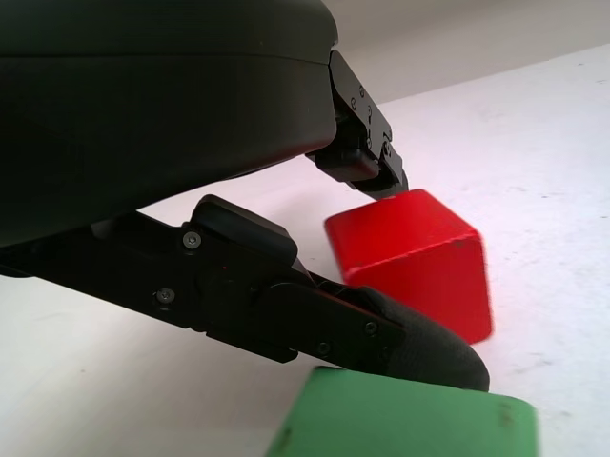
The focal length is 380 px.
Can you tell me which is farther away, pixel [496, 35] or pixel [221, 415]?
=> Between pixel [221, 415] and pixel [496, 35], the one that lies farther from the camera is pixel [496, 35].
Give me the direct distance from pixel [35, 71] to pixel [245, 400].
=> The real-world distance between pixel [35, 71] and pixel [245, 400] is approximately 0.149 m.
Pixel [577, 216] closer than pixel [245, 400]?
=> No
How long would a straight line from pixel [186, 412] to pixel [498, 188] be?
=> The estimated distance from pixel [498, 188] to pixel [186, 412] is 0.217 m.
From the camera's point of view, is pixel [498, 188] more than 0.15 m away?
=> Yes
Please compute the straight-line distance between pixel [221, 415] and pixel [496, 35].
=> Straight-line distance, pixel [221, 415] to pixel [496, 35]: 0.485 m.
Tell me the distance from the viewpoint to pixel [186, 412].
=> Relative to the camera, pixel [186, 412] sits at a depth of 0.166 m.
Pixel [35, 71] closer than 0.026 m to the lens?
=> No
